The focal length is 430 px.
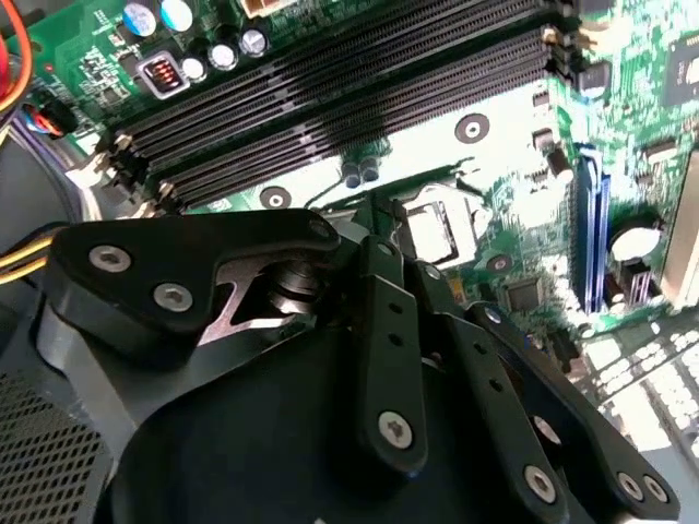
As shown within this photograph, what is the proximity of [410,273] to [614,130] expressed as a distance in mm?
92

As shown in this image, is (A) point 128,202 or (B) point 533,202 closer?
(A) point 128,202

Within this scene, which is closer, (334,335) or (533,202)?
(334,335)

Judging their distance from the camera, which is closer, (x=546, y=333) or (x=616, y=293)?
(x=616, y=293)

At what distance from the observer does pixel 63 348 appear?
7.3cm

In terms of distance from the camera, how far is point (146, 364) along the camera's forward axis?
7.4 cm

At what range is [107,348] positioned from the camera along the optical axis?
2.86 inches

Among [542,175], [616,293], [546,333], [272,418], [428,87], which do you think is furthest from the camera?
[546,333]

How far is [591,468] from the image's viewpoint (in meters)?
0.085

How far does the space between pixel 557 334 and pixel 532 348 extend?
147 millimetres

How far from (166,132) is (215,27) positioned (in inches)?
1.40

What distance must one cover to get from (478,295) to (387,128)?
0.111 meters

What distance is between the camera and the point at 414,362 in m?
0.082

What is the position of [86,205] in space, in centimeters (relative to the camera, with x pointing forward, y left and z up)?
(15.2, 9.3, 1.9)

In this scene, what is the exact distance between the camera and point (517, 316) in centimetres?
23.1

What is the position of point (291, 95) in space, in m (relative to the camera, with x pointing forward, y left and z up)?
(0.128, 0.017, 0.049)

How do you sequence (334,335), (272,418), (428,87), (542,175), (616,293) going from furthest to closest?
(616,293), (542,175), (428,87), (334,335), (272,418)

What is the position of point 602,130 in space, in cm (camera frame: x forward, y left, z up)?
(15.0, -8.9, 4.5)

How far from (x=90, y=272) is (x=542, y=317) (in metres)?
0.222

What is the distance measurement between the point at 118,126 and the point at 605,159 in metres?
0.171

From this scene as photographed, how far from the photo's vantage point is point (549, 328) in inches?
9.52

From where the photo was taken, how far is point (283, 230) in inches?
4.23

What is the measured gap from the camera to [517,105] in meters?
0.142
